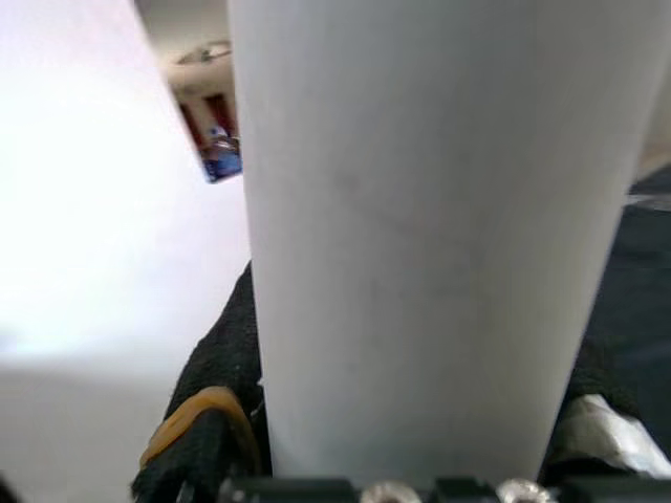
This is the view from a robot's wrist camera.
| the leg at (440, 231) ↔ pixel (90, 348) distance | 37 inches. |
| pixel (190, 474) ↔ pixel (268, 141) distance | 2 inches. |
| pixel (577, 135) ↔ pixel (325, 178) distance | 1 inch. |
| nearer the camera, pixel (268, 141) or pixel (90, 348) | Pixel (268, 141). |
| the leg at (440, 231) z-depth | 2 inches. |
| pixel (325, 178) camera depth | 2 inches. |
